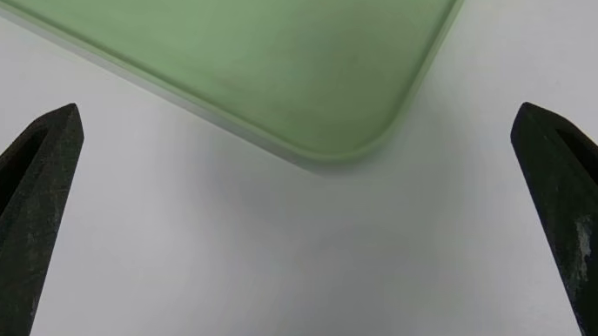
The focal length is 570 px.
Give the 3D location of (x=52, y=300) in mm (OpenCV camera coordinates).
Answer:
(-120, 65, 266)

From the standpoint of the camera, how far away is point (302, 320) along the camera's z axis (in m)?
0.246

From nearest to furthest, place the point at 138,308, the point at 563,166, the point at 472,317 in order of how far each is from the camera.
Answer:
the point at 563,166
the point at 472,317
the point at 138,308

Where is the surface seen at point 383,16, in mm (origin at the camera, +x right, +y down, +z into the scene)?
(39, -71, 268)

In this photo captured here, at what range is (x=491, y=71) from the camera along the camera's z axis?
25.6 centimetres

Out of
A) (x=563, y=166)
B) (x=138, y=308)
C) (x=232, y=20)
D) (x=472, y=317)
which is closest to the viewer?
(x=563, y=166)

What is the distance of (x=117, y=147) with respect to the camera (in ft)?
0.911

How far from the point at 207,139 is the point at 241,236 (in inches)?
1.97

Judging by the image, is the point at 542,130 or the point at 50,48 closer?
the point at 542,130

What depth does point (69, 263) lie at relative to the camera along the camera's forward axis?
0.269 m

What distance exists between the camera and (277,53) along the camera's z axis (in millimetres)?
273

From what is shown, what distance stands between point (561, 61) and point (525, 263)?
0.291 ft

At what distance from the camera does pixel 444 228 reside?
245mm

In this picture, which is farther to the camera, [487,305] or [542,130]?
[487,305]

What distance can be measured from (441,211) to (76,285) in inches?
6.82

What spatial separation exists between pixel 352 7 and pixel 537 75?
0.288ft

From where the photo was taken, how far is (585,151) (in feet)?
0.343

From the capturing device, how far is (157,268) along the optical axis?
0.261 m

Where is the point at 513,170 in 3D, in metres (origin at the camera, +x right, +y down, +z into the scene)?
(0.089, 0.001, 0.246)

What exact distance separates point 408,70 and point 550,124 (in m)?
0.153

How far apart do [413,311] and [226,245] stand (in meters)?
0.085

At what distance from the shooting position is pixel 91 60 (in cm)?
28.9

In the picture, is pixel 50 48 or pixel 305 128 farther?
pixel 50 48
